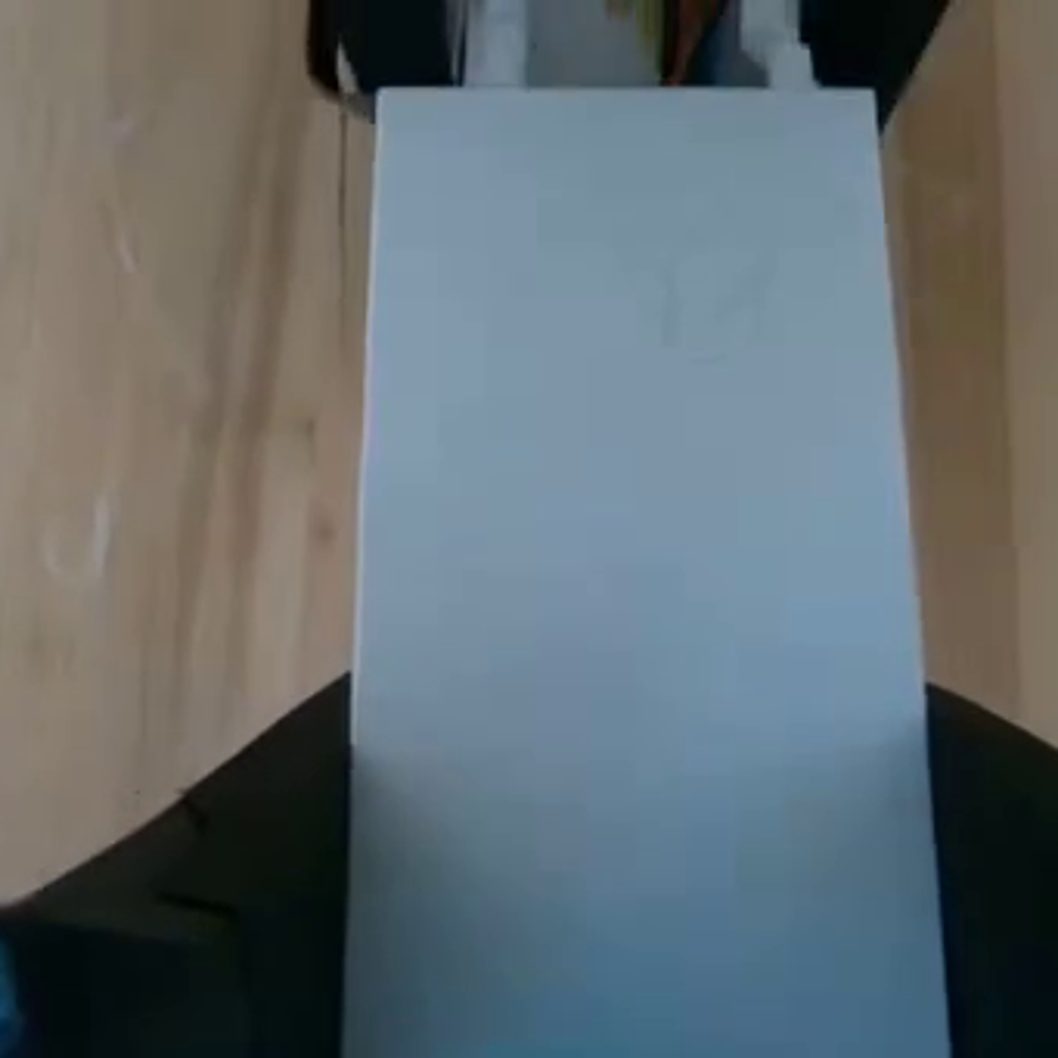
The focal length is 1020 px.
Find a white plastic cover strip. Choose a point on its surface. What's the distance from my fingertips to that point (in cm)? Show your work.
Where the fingertips would meet: pixel (625, 733), depth ≈ 10.9 cm
White plastic cover strip: pixel (643, 857), depth ≈ 8.9 cm
Ahead = object depth − fingertip depth = 8.9 − 10.9 = -2.0 cm
Right of the fingertips ≈ 0.0 cm
Down from the fingertips ≈ 0.8 cm
Straight-line distance = √(ahead² + right² + down²) = √((-2.0)² + 0.0² + 0.8²) = 2.2 cm
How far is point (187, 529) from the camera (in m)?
0.159
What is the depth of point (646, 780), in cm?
9.1
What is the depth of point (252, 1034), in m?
0.071
